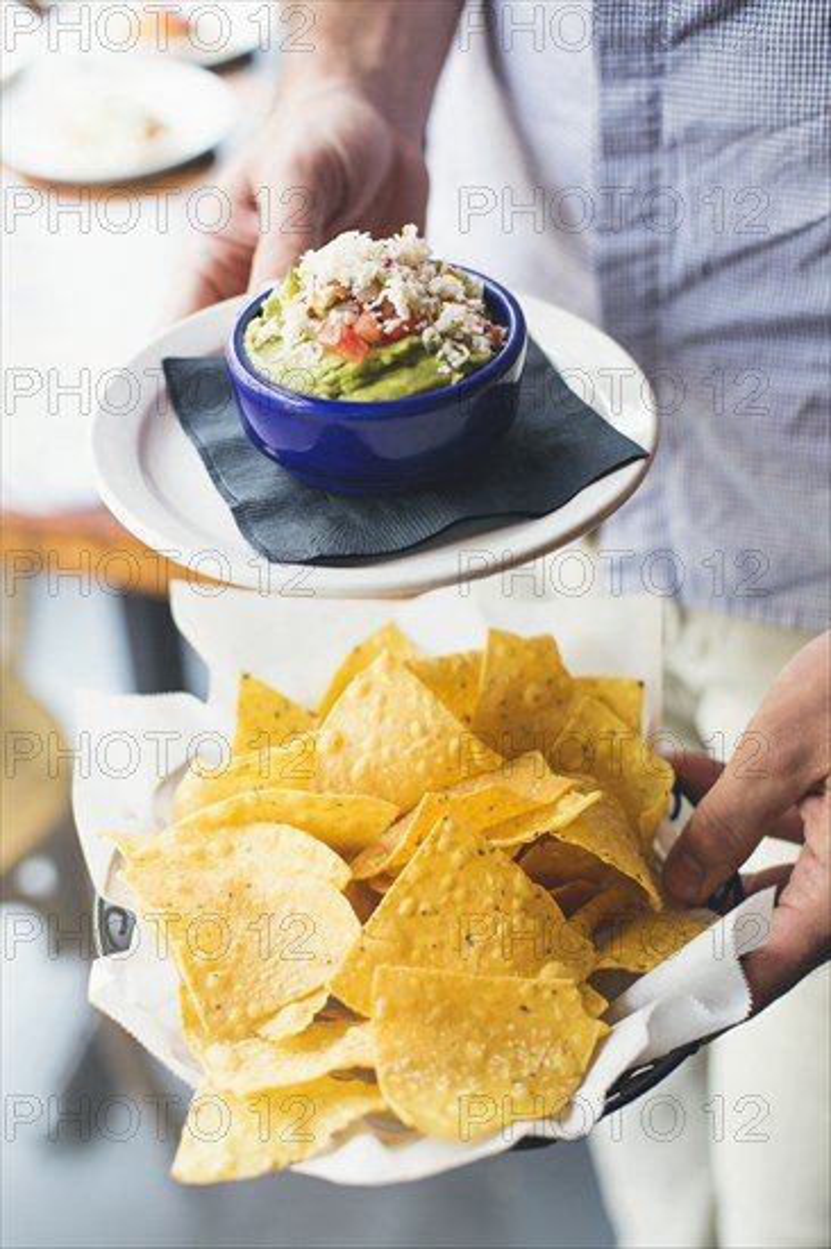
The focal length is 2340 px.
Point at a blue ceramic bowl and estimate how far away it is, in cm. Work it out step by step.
Pixel: (384, 423)
Edges: (248, 434), (516, 400)
Size in the image = √((516 − 248)² + (434 − 400)²) = 270 px
Actual size ≈ 9.9 cm
Depth = focal length × actual size ÷ size in the image = 2340 × 9.9 ÷ 270 = 85.8 cm
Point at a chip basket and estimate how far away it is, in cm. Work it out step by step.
Pixel: (620, 1093)
Edges: (98, 939), (720, 1034)
Size in the image = √((720 − 98)² + (1034 − 939)²) = 629 px
Actual size ≈ 23.4 cm
Depth = focal length × actual size ÷ size in the image = 2340 × 23.4 ÷ 629 = 87.1 cm
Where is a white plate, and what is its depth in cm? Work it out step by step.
Pixel: (207, 523)
Edges: (98, 482), (652, 455)
Size in the image = √((652 − 98)² + (482 − 455)²) = 555 px
Actual size ≈ 20.7 cm
Depth = focal length × actual size ÷ size in the image = 2340 × 20.7 ÷ 555 = 87.3 cm
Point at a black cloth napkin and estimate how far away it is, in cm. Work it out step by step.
Pixel: (414, 516)
Edges: (214, 480), (645, 453)
Size in the image = √((645 − 214)² + (480 − 453)²) = 432 px
Actual size ≈ 16.1 cm
Depth = focal length × actual size ÷ size in the image = 2340 × 16.1 ÷ 432 = 87.2 cm
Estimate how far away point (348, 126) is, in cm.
103.1
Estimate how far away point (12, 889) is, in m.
1.077
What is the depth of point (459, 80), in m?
1.112
